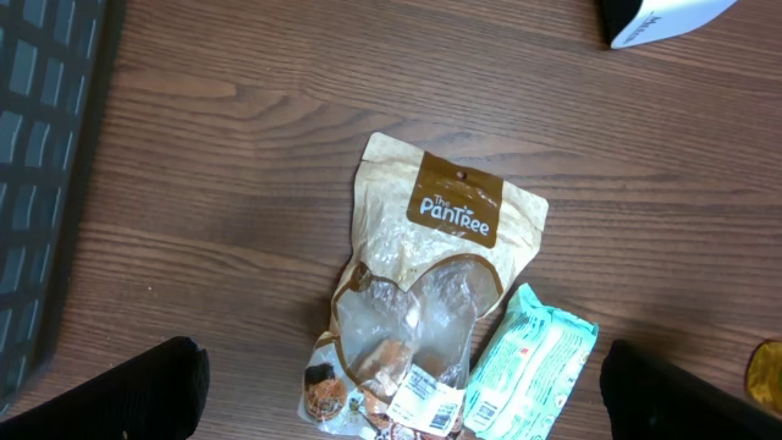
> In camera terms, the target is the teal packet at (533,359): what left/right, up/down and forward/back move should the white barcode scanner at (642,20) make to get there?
Left 7.5 cm, then down 25.3 cm, then forward 1.5 cm.
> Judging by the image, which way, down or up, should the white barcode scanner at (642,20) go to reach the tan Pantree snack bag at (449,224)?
Down.
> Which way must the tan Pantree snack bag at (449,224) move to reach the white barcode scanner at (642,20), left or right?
Right.
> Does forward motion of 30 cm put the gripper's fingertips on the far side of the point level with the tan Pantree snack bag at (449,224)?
Yes.
